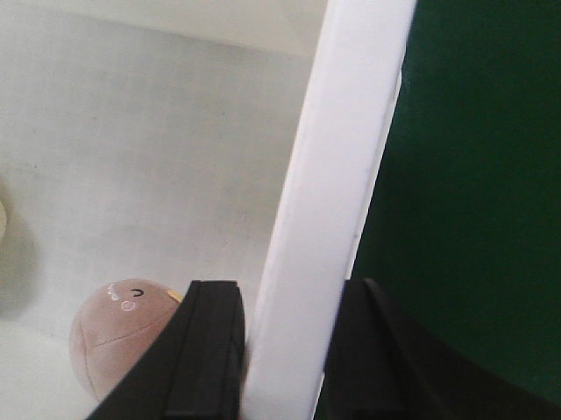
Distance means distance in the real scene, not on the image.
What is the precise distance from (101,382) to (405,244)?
0.744 feet

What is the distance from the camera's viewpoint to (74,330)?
1.032 ft

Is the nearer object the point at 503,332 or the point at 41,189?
the point at 503,332

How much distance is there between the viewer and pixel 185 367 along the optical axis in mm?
80

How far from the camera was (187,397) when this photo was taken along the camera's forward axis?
7.2 centimetres

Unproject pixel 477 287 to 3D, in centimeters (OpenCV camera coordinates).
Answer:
(14.1, 6.6, 31.5)

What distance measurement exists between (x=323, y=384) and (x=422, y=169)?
0.257 metres

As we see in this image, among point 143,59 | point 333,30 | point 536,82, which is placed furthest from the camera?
point 143,59

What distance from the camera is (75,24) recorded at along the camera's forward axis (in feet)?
1.155

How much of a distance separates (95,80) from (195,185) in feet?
0.390

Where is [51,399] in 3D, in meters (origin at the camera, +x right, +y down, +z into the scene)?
(-0.164, 0.145, 0.312)

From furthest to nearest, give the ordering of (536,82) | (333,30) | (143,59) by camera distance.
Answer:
1. (143,59)
2. (536,82)
3. (333,30)

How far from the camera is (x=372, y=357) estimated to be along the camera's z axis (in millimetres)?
86

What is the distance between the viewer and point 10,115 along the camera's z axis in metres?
0.360

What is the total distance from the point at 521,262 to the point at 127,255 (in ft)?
0.949

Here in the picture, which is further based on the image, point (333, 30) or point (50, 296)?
point (50, 296)

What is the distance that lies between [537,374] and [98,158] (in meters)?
0.360

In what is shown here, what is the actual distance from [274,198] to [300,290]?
228mm

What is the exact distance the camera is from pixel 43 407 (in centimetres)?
30.5

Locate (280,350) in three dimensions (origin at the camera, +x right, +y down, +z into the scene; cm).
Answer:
(0.0, 3.1, 8.7)

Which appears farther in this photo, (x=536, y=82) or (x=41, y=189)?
(x=41, y=189)

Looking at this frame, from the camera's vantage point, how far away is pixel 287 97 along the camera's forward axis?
1.034ft

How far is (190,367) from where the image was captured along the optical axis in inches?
3.15
